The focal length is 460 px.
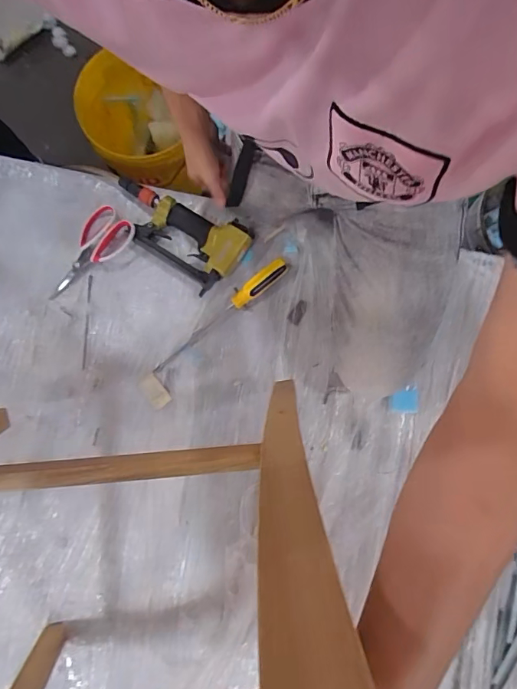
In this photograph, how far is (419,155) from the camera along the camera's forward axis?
0.23 meters

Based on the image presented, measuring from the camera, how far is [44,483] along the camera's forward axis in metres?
0.45

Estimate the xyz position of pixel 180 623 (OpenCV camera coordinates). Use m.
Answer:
(-0.123, 0.439, 0.727)

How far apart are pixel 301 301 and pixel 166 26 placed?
1.901ft

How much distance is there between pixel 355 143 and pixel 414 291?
389 mm

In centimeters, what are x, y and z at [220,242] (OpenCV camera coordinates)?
(-6.4, -17.4, 78.8)

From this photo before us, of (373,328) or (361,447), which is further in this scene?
(361,447)

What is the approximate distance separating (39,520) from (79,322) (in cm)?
33.2

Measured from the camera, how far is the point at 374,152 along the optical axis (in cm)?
24.8

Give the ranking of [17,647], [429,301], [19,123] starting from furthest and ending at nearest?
[19,123] > [17,647] > [429,301]

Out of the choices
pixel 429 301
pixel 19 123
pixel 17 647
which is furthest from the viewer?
pixel 19 123

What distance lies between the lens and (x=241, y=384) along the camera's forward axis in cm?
78.5

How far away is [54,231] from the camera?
83.3cm

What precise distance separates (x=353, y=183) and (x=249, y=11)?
0.11 m

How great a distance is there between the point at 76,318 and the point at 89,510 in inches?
12.70

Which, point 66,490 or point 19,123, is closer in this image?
point 66,490

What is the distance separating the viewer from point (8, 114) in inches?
59.31

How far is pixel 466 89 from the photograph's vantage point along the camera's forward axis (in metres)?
0.19

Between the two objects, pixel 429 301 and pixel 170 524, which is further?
pixel 170 524

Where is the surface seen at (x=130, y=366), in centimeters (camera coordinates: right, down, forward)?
(-22.0, 3.8, 79.3)

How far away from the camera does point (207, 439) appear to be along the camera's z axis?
76.7 centimetres

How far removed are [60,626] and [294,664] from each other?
697 millimetres

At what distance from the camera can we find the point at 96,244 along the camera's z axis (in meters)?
0.82
